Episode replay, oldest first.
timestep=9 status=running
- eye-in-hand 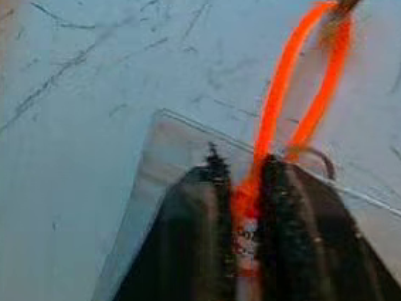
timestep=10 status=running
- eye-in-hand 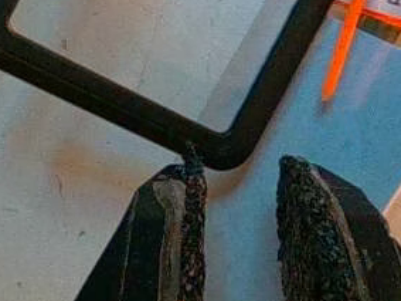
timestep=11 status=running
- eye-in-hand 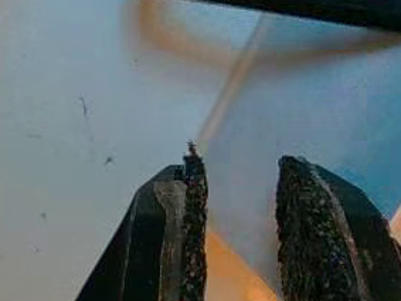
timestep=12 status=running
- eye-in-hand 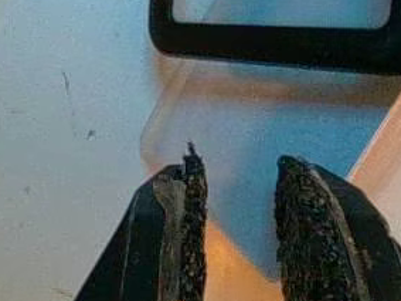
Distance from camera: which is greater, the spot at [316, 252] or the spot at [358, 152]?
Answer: Between the spot at [316, 252] and the spot at [358, 152], the one lying at greater depth is the spot at [358, 152].
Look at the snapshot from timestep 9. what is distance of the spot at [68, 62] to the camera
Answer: Looking through the camera, the spot at [68, 62] is about 12.9 centimetres away.
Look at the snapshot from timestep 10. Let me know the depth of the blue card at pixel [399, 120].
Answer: From where the picture was taken, the blue card at pixel [399, 120] is about 10.7 centimetres away.
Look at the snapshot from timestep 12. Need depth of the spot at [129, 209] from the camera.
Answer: The camera is separated from the spot at [129, 209] by 8.8 centimetres.
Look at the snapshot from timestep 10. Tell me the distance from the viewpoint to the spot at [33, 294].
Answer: The camera sees the spot at [33, 294] at a depth of 16.5 centimetres.
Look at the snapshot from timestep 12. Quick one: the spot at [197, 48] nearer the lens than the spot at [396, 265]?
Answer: No.
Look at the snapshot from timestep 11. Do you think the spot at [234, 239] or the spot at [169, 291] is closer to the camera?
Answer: The spot at [234, 239] and the spot at [169, 291] differ in depth, and the closer of them is the spot at [169, 291].
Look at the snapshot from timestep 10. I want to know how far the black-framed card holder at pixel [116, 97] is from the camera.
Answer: The estimated depth of the black-framed card holder at pixel [116, 97] from the camera is 13.5 centimetres.
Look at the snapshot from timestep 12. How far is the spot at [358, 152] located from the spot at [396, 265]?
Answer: A straight line from the spot at [358, 152] to the spot at [396, 265] would be 4.6 centimetres long.
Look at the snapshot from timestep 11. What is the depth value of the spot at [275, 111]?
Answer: Measured from the camera, the spot at [275, 111] is 12.7 centimetres away.
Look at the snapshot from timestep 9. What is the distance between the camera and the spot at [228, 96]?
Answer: The spot at [228, 96] appears at a camera distance of 12.7 centimetres.
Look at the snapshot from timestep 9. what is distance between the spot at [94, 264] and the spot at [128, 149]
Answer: A string stretched from the spot at [94, 264] to the spot at [128, 149] would measure 2.8 centimetres.
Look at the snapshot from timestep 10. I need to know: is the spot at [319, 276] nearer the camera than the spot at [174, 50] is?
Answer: Yes.
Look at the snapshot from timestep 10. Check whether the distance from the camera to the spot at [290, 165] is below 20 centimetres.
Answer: Yes.
